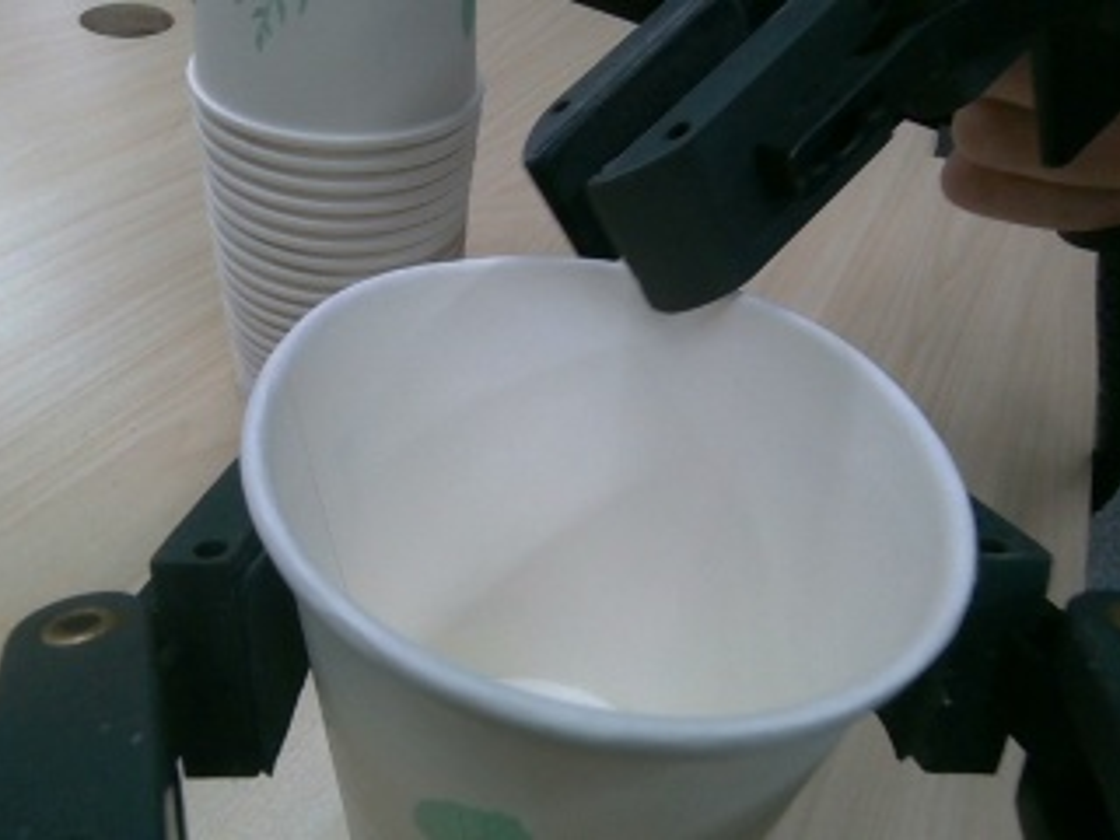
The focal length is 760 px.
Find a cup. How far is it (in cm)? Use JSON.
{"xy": [610, 505], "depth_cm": 10.1}
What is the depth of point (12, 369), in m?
0.24
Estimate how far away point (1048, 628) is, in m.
0.07
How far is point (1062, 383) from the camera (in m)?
0.31
